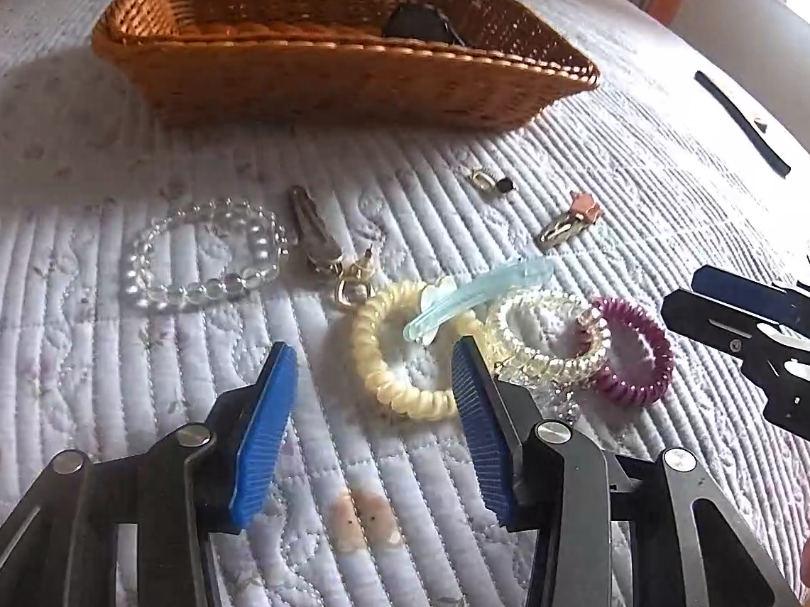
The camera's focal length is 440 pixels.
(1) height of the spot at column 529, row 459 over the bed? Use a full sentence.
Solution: The spot at column 529, row 459 is 6.3 cm above the bed.
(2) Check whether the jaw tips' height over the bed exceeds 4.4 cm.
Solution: No.
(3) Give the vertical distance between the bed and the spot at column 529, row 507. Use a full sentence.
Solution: The spot at column 529, row 507 is 6.6 cm above the bed.
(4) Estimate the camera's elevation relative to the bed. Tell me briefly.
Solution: The camera is 13.6 cm above the bed.
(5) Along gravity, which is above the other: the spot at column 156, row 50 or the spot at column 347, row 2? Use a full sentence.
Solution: Of the spot at column 156, row 50 and the spot at column 347, row 2, the spot at column 156, row 50 is higher.
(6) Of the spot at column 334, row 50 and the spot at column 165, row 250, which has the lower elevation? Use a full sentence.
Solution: Of the spot at column 334, row 50 and the spot at column 165, row 250, the spot at column 165, row 250 is lower.
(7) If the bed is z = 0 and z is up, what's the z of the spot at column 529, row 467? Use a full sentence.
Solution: Relative to the bed, the height of the spot at column 529, row 467 is 6.4 cm.
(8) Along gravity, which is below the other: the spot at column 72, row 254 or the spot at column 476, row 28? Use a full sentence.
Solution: Of the spot at column 72, row 254 and the spot at column 476, row 28, the spot at column 72, row 254 is lower.
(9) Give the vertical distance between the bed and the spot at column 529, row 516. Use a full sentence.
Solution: Measured up from the bed, the spot at column 529, row 516 is at 6.5 cm.
